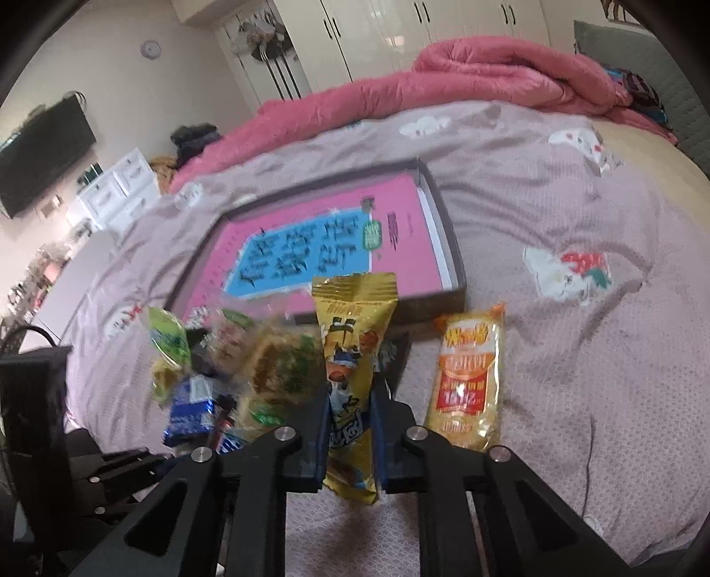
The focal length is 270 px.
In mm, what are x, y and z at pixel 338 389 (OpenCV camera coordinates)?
(-5, 30, 101)

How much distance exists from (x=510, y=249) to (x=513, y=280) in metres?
0.039

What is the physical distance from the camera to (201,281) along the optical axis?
1.013 ft

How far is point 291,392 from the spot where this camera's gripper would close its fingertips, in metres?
0.041

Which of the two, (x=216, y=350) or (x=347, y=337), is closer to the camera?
(x=347, y=337)

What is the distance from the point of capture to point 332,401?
101mm

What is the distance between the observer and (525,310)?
15.8 centimetres

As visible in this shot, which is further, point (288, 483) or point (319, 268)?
point (319, 268)

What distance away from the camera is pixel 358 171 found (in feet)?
1.038

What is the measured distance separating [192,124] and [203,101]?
36.8cm

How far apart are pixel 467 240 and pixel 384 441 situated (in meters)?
0.201

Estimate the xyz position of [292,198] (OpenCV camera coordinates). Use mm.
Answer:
(-82, -155, 349)

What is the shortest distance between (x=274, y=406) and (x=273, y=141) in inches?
28.08

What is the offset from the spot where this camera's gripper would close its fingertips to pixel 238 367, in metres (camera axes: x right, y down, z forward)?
(-0.079, 0.002, 0.043)

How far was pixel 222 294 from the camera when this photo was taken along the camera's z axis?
0.918ft

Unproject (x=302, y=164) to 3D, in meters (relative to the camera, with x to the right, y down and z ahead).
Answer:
(-0.091, -0.267, 0.443)

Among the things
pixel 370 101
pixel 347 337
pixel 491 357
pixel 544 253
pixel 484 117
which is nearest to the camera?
pixel 347 337

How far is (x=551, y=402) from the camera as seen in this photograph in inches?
4.62

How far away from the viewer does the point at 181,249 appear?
37.6cm

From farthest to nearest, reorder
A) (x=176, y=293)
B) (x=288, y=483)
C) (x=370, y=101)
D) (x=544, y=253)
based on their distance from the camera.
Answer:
(x=370, y=101) → (x=176, y=293) → (x=544, y=253) → (x=288, y=483)

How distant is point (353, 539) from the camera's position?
0.358 feet

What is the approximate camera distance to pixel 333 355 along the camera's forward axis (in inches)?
3.96

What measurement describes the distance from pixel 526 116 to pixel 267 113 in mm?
900

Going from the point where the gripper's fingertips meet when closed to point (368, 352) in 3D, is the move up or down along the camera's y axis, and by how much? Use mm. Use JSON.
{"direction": "up", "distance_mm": 21}

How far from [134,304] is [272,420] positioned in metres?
0.387

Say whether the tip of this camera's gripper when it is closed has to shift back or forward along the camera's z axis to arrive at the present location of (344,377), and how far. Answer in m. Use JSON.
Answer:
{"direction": "back", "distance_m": 0.030}

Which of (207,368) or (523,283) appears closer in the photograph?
(523,283)
